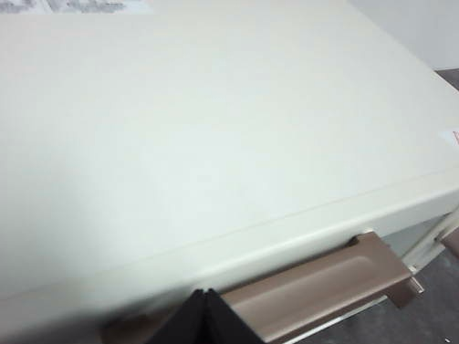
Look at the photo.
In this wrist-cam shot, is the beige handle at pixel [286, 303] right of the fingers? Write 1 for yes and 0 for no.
1
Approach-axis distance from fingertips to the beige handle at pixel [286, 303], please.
3.9 centimetres
